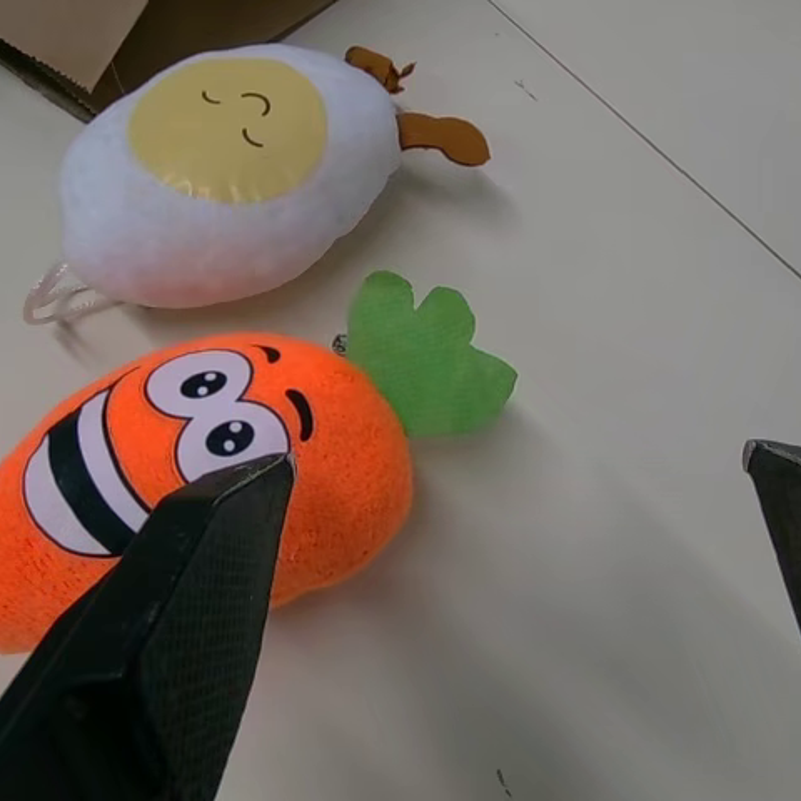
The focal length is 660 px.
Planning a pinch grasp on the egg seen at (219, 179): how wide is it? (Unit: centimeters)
approx. 6.7 centimeters

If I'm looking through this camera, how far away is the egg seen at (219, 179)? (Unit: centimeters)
approx. 16.8 centimeters

